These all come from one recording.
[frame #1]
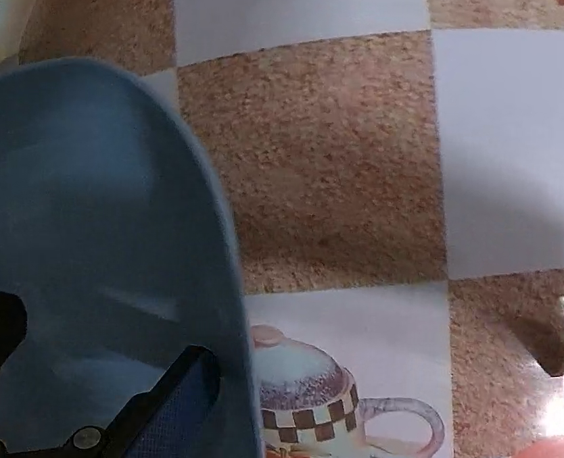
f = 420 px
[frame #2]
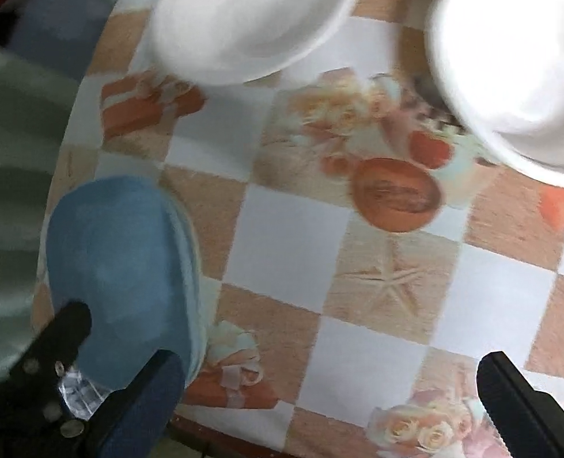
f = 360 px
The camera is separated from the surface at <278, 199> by 0.22 m.
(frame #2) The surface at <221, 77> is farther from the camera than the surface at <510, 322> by 0.04 m.
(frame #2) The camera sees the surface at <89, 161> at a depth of 0.25 m.
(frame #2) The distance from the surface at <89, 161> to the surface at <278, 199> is 0.16 m.
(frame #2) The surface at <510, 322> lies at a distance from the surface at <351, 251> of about 0.11 m.
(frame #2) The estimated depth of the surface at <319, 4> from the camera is 0.21 m.
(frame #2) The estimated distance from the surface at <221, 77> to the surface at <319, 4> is 0.09 m.
